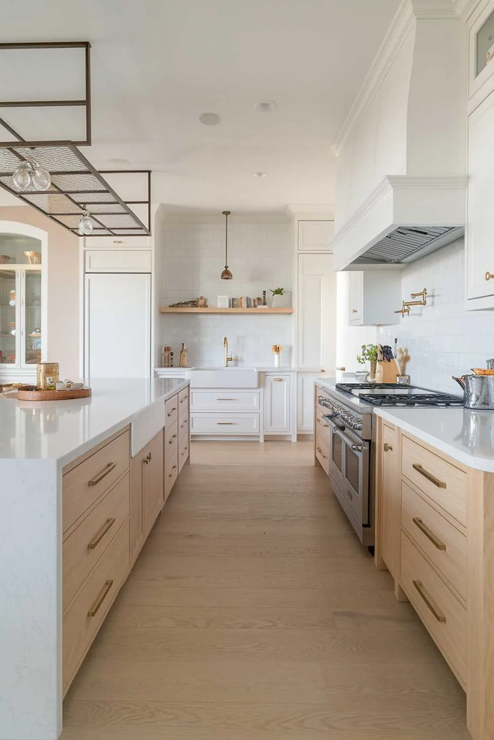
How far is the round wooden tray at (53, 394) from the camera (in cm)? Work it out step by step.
Edge pixels: (16, 396), (91, 393)
Actual size ≈ 38.7 cm
Size in pixels = √((91 − 16)² + (396 − 393)²) = 75 px
Focal length ≈ 460 px
Distance from the camera = focal length × actual size ÷ size in pixels = 460 × 38.7 ÷ 75 = 237.4 cm
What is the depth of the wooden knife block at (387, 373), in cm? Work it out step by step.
Edge pixels: (386, 361), (386, 383)
Actual size ≈ 16.7 cm
Size in pixels = 383 − 361 = 22 px
Distance from the camera = focal length × actual size ÷ size in pixels = 460 × 16.7 ÷ 22 = 349.2 cm
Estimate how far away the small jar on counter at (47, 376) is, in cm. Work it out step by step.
Edge pixels: (47, 362), (47, 390)
Actual size ≈ 15.2 cm
Size in pixels = 390 − 362 = 28 px
Distance from the camera = focal length × actual size ÷ size in pixels = 460 × 15.2 ÷ 28 = 249.7 cm
